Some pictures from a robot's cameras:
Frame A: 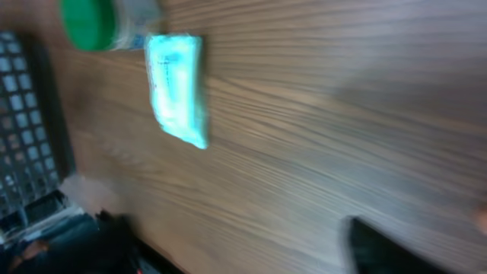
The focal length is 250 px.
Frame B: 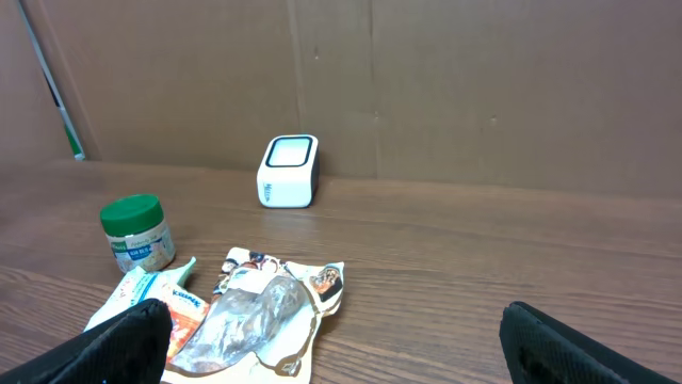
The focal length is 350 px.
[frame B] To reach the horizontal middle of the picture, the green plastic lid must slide right.
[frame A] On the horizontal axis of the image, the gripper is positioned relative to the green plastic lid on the right.
